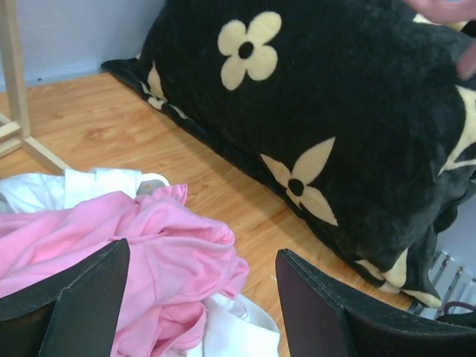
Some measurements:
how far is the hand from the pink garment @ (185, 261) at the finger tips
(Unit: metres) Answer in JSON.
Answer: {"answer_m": 0.142}
